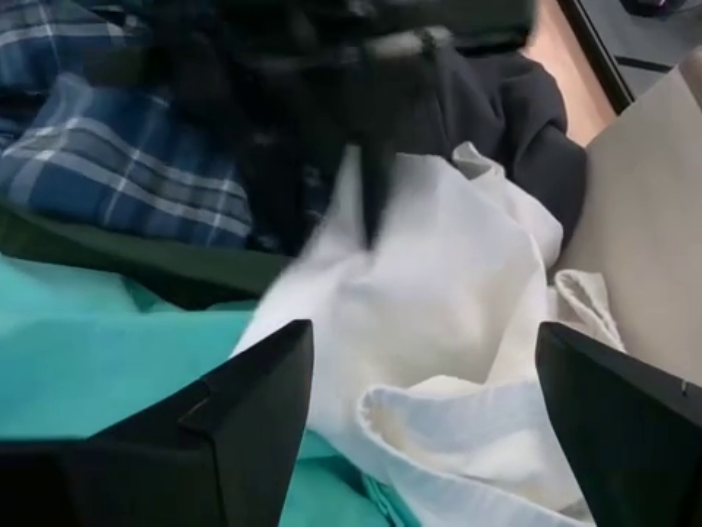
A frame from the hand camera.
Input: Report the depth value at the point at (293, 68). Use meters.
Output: About 0.184 m
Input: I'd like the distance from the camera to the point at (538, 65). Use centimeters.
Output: About 29.8 cm
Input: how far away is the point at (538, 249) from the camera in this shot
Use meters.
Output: About 0.226 m
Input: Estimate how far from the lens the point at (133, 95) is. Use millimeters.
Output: About 198 mm
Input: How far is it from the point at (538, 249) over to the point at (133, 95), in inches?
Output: About 7.6 in
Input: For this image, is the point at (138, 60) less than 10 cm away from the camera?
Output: Nope
